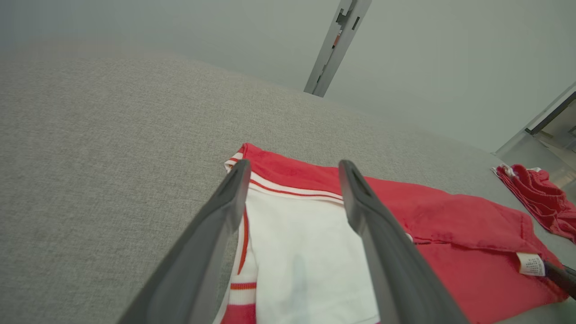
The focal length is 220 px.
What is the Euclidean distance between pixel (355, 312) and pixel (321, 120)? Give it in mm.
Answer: 262 mm
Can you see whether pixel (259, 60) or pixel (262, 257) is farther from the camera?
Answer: pixel (259, 60)
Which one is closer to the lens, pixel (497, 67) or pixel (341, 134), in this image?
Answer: pixel (341, 134)
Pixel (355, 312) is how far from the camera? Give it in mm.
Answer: 148 mm
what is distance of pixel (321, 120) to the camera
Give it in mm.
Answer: 352 mm
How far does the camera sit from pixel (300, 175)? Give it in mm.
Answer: 227 mm
